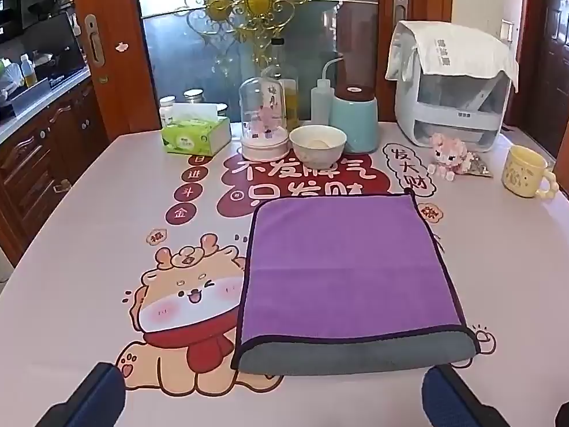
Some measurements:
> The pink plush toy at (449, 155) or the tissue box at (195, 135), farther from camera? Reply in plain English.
Between the pink plush toy at (449, 155) and the tissue box at (195, 135), the object deeper in the scene is the tissue box.
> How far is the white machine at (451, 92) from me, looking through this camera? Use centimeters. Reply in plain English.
The camera is separated from the white machine at (451, 92) by 65.6 cm.
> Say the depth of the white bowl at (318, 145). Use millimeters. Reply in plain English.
From where the picture was taken, the white bowl at (318, 145) is about 685 mm away.
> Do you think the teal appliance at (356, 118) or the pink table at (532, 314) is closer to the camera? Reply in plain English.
Of the teal appliance at (356, 118) and the pink table at (532, 314), the one in front from the camera's view is the pink table.
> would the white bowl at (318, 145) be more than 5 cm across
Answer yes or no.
Yes.
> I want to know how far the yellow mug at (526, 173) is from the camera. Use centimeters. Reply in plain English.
In this image, the depth of the yellow mug at (526, 173) is roughly 56.9 cm.
